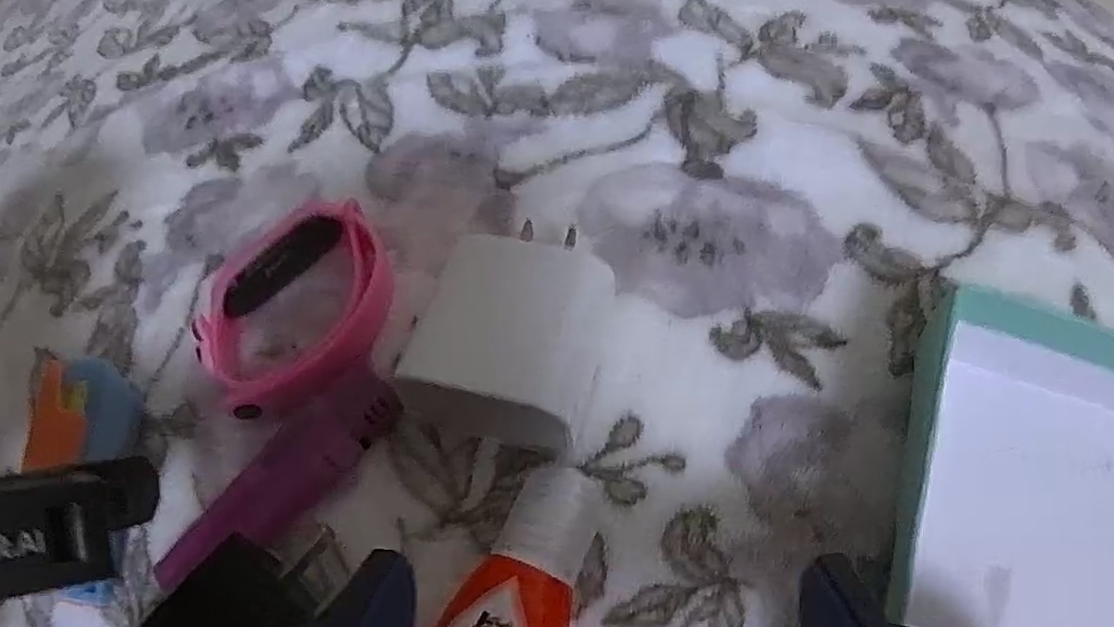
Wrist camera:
Camera-wise, the white charger at (502, 355) or the pink watch at (276, 259), which is closer? Tell me briefly.
Should be the white charger.
Measure the white charger at (502, 355) to the pink watch at (276, 259), straight line. Tell me briefly.
About 3.3 inches.
how wide would u say the white charger at (502, 355) is
Tell me briefly.
Approximately 1.6 inches.
